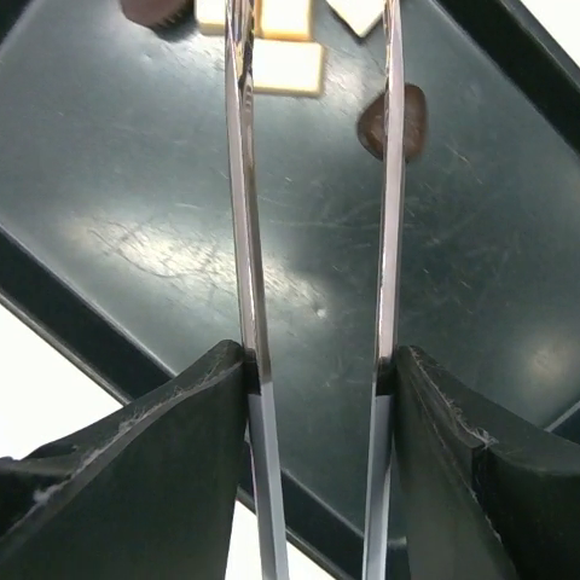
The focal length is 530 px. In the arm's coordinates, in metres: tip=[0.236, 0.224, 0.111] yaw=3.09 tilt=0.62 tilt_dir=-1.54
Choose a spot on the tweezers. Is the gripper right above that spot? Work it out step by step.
Tweezers: pixel (262, 477)
Going straight down, the gripper lands at: (333, 271)
Offset right in the image ≈ -0.012 m
Offset up in the image ≈ -0.024 m
Image right, in the arm's axes = (cos(yaw), sin(yaw)) = (cos(3.09), sin(3.09)) = (-0.999, 0.052)
Image up, in the arm's axes = (-sin(yaw), cos(yaw)) = (-0.052, -0.999)
Move = offset right × image right + offset up × image up = -0.012 × (-0.999, 0.052) + (-0.024) × (-0.052, -0.999) = (0.013, 0.023) m
Target = tip + move = (0.236, 0.224) + (0.013, 0.023) = (0.249, 0.247) m
Length of the move = √(0.013² + 0.023²) = 0.026 m
Lined up (within 0.02 m)? 0.026 ≥ 0.02, so no
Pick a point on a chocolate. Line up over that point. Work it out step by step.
Chocolate: pixel (416, 109)
Going straight down, the gripper lands at: (333, 271)
Offset right in the image ≈ 0.034 m
Offset up in the image ≈ 0.073 m
Image right, in the arm's axes = (cos(yaw), sin(yaw)) = (cos(3.09), sin(3.09)) = (-0.999, 0.052)
Image up, in the arm's axes = (-sin(yaw), cos(yaw)) = (-0.052, -0.999)
Move = offset right × image right + offset up × image up = 0.034 × (-0.999, 0.052) + 0.073 × (-0.052, -0.999) = (-0.038, -0.071) m
Target = tip + move = (0.236, 0.224) + (-0.038, -0.071) = (0.198, 0.153) m
Length of the move = √((-0.038)² + (-0.071)²) = 0.081 m
Lined up before the move (within 0.02 m)? 0.081 ≥ 0.02, so no
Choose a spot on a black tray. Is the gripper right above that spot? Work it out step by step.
Black tray: pixel (45, 121)
Going straight down, the gripper lands at: (333, 271)
Offset right in the image ≈ -0.132 m
Offset up in the image ≈ 0.068 m
Image right, in the arm's axes = (cos(yaw), sin(yaw)) = (cos(3.09), sin(3.09)) = (-0.999, 0.052)
Image up, in the arm's axes = (-sin(yaw), cos(yaw)) = (-0.052, -0.999)
Move = offset right × image right + offset up × image up = -0.132 × (-0.999, 0.052) + 0.068 × (-0.052, -0.999) = (0.128, -0.075) m
Target = tip + move = (0.236, 0.224) + (0.128, -0.075) = (0.364, 0.149) m
Length of the move = √(0.128² + (-0.075)²) = 0.148 m
Lined up (within 0.02 m)? 0.148 ≥ 0.02, so no
